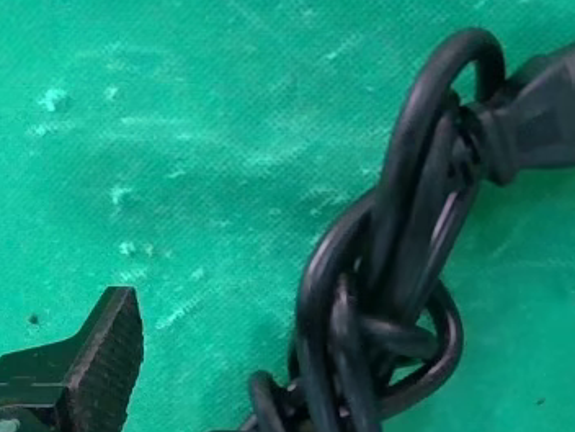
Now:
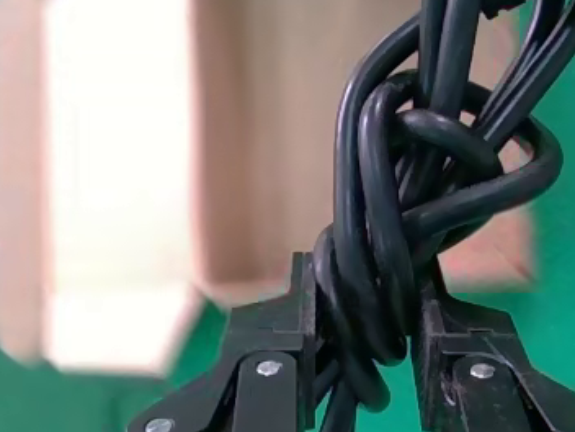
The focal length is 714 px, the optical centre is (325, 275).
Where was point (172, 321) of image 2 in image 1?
out of view
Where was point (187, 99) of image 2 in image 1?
out of view
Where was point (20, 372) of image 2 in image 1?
out of view
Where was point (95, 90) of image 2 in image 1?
out of view
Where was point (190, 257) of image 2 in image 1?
out of view
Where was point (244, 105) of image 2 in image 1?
out of view
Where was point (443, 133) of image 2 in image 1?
moved
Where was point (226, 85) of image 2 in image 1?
out of view
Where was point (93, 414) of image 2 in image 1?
out of view
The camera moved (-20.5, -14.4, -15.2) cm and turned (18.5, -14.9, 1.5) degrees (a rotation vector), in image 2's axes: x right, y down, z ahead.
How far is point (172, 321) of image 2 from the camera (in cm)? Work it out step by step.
Match in image 1: out of view, so can't triangulate
Depth by eye ≈ 40.1 cm
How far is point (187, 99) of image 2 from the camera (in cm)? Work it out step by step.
Match in image 1: out of view, so can't triangulate
Depth by eye ≈ 41.3 cm
